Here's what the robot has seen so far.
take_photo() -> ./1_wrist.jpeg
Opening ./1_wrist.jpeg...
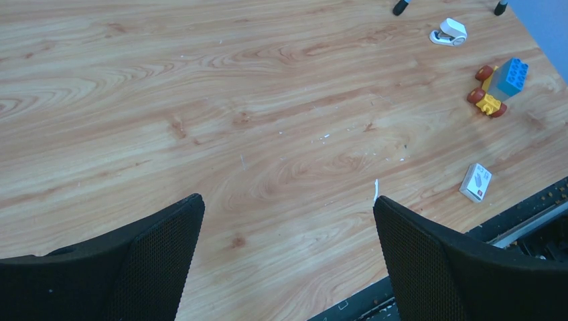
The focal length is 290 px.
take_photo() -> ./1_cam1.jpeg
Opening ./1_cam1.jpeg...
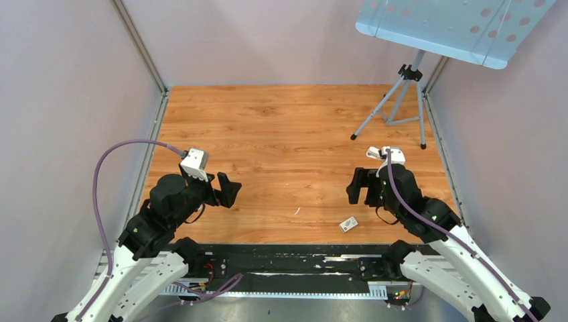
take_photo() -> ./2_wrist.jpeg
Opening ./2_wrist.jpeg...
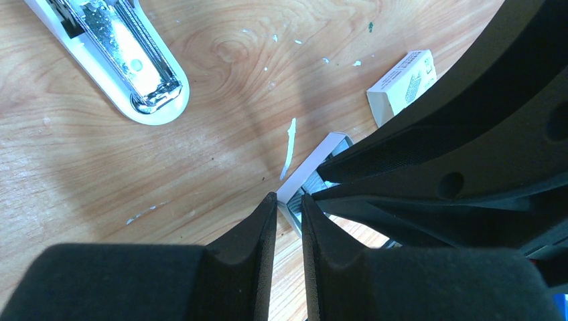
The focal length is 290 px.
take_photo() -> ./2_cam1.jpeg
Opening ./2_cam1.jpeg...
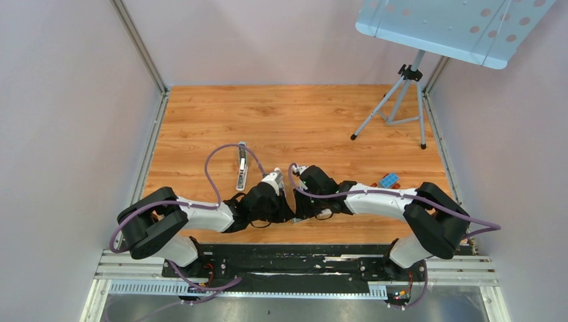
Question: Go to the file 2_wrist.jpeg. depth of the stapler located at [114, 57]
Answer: 95 millimeters from the camera.

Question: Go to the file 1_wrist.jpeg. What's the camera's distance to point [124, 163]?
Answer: Roughly 353 millimeters from the viewpoint.

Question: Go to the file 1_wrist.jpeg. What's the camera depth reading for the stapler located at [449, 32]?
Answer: I'd estimate 537 millimeters.

